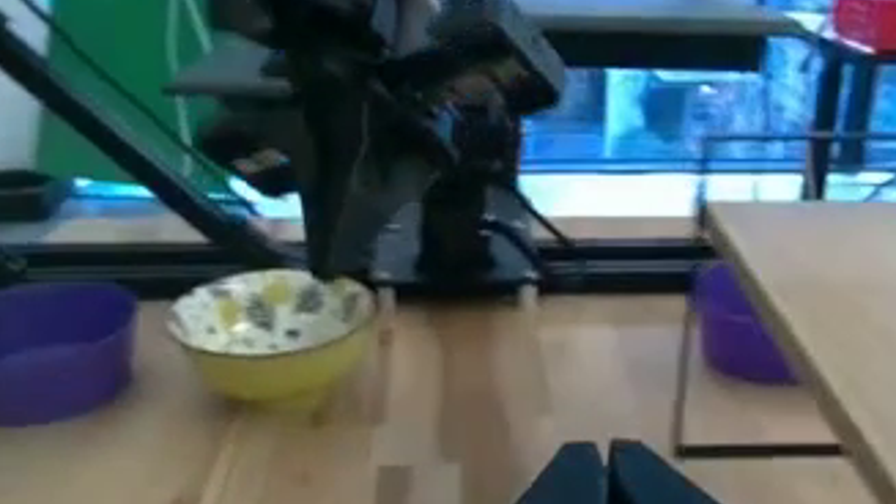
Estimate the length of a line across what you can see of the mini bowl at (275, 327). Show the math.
Actual size ≈ 12.0 cm
Edge pixels: (171, 316), (362, 353)
Size in the image = √((362 - 171)² + (353 - 316)²) = 195 px
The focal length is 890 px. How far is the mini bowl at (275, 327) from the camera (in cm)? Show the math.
Depth = focal length × actual size / size in the image = 890 × 12.0 / 195 = 54.8 cm
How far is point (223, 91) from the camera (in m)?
1.10
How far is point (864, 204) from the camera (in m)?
0.44
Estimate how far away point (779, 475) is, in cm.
48.5
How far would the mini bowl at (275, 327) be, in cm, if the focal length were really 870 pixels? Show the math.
Depth = focal length × actual size / size in the image = 870 × 12.0 / 195 = 53.5 cm
